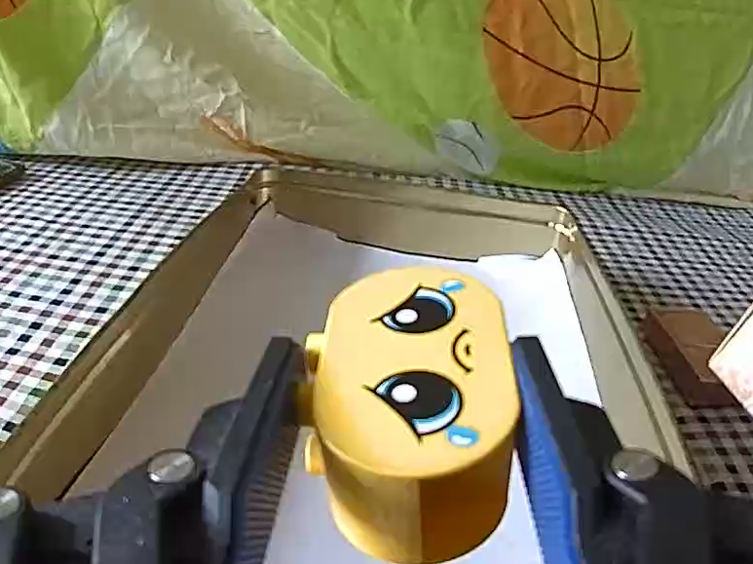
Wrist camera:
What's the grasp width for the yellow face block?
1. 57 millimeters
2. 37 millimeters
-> 2
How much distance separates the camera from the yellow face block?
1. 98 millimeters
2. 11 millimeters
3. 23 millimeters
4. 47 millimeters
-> 1
